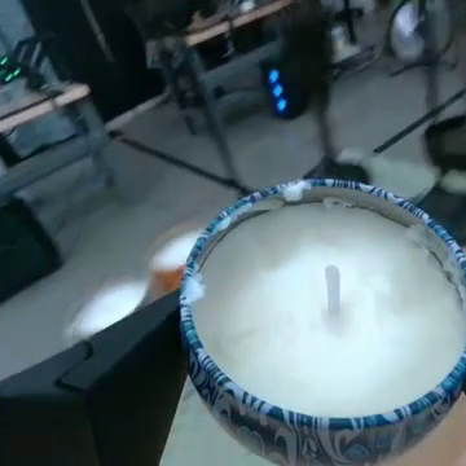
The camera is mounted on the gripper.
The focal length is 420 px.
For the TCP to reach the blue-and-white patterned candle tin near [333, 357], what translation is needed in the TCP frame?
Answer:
0.2 centimetres right; 0.4 centimetres down; 1.5 centimetres back
